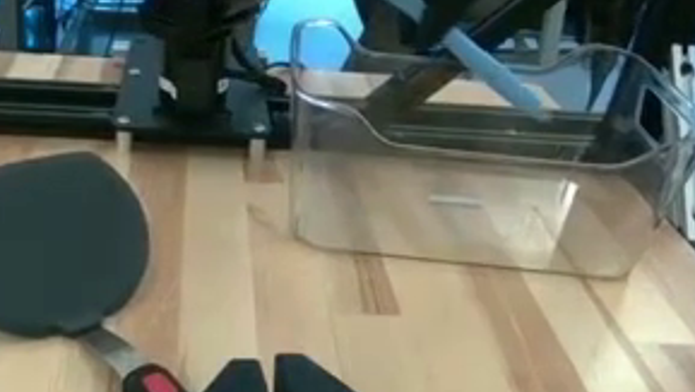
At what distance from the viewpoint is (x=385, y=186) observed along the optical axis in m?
0.509

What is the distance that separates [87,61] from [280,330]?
436 millimetres

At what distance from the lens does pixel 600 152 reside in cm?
65.6

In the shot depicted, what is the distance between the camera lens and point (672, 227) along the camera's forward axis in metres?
0.624

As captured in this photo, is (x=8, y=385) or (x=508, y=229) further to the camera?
(x=508, y=229)

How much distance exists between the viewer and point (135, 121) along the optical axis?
60.2 cm

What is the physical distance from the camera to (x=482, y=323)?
1.581 feet

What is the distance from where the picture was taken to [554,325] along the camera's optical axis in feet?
1.614

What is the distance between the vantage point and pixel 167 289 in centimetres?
45.8

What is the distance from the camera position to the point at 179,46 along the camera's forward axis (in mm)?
600

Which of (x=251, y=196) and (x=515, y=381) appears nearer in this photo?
(x=515, y=381)

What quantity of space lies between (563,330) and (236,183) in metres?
0.248

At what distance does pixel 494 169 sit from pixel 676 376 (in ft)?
0.510

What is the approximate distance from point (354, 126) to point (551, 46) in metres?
0.246

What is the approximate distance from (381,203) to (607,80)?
246mm

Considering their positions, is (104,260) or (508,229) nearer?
(104,260)

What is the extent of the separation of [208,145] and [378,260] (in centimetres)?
19.1

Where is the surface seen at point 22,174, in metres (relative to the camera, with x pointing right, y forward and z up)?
(-0.190, 0.433, 0.014)

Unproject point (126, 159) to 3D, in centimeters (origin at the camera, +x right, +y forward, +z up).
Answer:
(-17.2, 59.0, 2.8)

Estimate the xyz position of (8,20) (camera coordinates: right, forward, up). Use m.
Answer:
(-0.799, 1.763, 0.419)

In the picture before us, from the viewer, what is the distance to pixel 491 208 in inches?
20.47

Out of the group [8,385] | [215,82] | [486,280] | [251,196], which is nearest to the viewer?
[8,385]

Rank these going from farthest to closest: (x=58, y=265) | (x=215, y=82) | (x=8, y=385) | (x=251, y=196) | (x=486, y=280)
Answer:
(x=215, y=82), (x=251, y=196), (x=486, y=280), (x=58, y=265), (x=8, y=385)
